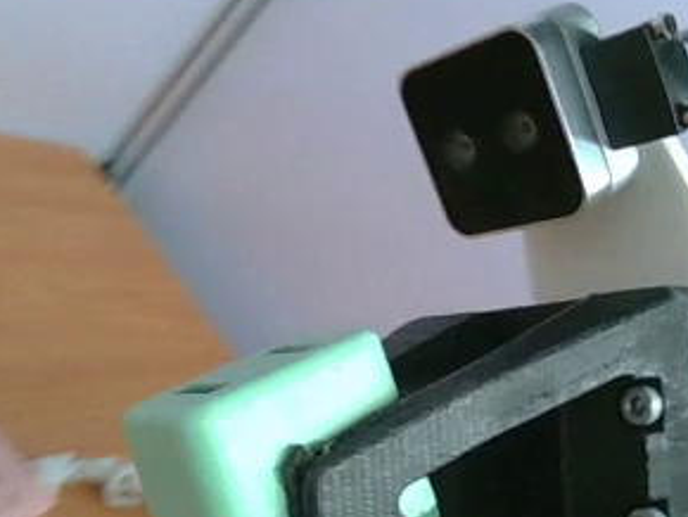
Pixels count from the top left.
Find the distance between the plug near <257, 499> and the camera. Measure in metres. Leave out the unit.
0.129
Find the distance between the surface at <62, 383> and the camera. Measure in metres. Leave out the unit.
0.663
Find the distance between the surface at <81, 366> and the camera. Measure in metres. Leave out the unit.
0.692
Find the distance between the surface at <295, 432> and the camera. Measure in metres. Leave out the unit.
0.135
